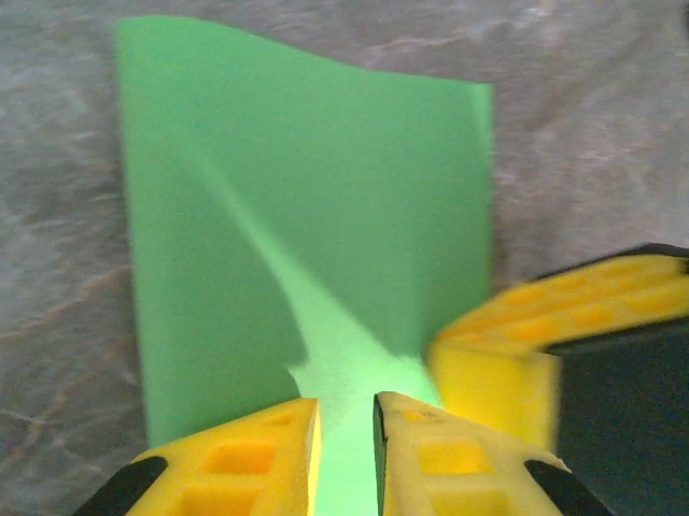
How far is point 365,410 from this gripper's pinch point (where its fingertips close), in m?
0.016

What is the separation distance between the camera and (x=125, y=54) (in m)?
0.078

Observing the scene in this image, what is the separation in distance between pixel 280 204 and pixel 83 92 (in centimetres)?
4.2

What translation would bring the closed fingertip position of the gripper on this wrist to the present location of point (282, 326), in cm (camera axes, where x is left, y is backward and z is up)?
(1.4, -0.2, 1.9)

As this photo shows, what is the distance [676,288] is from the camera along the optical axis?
0.291 feet

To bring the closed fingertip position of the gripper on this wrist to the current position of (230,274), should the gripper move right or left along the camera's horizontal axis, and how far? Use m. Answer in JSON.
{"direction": "left", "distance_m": 0.024}

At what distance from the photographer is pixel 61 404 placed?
0.080 m

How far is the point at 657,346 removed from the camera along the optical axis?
7.4 cm

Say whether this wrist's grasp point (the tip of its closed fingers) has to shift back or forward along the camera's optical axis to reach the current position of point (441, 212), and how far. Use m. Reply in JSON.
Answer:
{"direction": "forward", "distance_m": 0.021}

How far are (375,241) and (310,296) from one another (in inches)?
0.84

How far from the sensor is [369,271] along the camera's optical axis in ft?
0.346

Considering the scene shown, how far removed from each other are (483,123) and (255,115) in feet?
0.217

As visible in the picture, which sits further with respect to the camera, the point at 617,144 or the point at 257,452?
the point at 617,144

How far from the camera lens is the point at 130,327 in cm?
8.4

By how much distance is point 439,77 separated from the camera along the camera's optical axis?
11.1cm

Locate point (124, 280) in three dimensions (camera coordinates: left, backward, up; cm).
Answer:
(4.2, -8.3, -0.4)

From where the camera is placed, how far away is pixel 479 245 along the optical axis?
4.83 inches

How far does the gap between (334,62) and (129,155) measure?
4.9cm

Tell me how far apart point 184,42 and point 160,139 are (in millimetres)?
20

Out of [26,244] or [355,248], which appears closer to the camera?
[26,244]

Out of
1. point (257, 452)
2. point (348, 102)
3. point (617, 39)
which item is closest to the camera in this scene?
point (257, 452)

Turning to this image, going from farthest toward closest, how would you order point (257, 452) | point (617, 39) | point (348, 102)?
1. point (617, 39)
2. point (348, 102)
3. point (257, 452)

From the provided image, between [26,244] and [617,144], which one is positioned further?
[617,144]

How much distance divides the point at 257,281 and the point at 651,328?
77 mm

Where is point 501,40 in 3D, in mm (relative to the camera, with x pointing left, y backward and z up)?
(-46, -118, 62)

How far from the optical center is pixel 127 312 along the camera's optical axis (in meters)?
0.084

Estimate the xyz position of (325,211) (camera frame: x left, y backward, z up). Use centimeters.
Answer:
(0.3, -9.8, 1.1)
